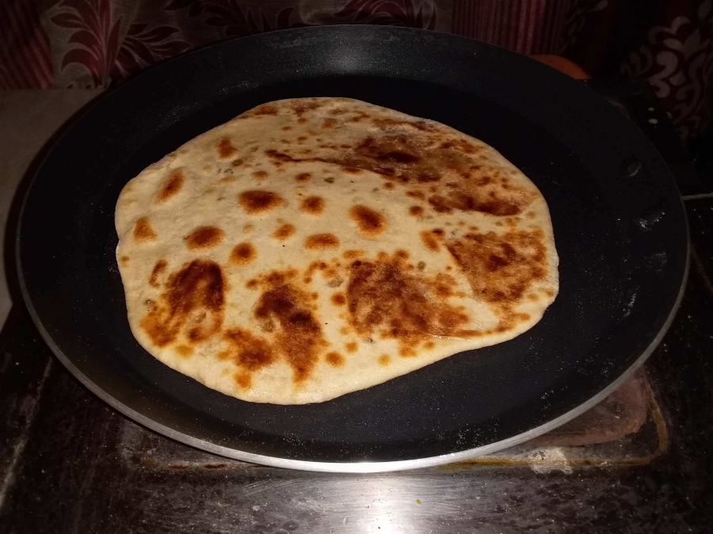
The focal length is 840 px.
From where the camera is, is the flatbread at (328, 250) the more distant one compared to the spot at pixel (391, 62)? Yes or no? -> no
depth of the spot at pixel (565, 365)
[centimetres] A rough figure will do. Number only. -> 32
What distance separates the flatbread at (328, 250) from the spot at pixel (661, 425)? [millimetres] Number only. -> 147
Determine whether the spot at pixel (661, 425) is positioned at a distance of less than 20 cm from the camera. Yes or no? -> no
